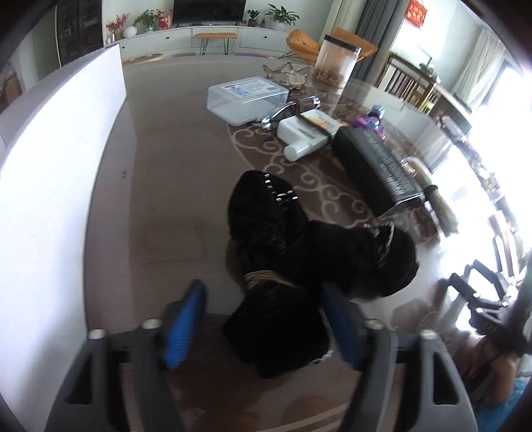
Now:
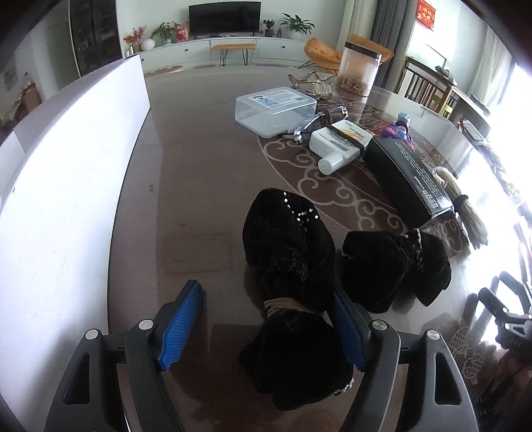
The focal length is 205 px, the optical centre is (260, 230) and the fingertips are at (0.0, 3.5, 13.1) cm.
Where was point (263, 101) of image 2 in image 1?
[235, 91]
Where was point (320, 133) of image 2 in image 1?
[288, 121]
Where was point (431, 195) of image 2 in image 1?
[397, 182]
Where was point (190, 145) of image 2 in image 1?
[162, 133]
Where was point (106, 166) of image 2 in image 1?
[81, 155]
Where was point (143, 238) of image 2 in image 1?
[116, 223]
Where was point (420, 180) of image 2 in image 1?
[387, 168]
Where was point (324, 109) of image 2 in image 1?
[295, 99]
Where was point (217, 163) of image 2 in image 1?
[187, 150]
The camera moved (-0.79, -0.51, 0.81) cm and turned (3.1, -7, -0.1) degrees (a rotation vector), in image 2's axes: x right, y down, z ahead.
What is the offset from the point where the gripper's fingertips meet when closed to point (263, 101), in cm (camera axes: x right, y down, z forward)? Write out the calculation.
Match in image 1: (235, 91)
Lens distortion: too large to triangulate
Depth by eye ≈ 20.1 cm
Right of the camera ≈ 0.3 cm
Down from the camera ≈ -14.6 cm
From the fingertips = (right, down, depth) - fingertips = (0.3, -14.6, 20.1) - (0.0, 3.5, 13.1) = (0.3, -18.1, 7.0) cm
Between the fingers? no
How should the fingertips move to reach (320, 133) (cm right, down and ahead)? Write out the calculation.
Match in image 1: (288, 121)
Lens distortion: too large to triangulate
Depth by eye ≈ 19.8 cm
Right of the camera ≈ 6.4 cm
Down from the camera ≈ -10.5 cm
From the fingertips = (right, down, depth) - fingertips = (6.4, -10.5, 19.8) - (0.0, 3.5, 13.1) = (6.4, -14.0, 6.7) cm
Between the fingers? no
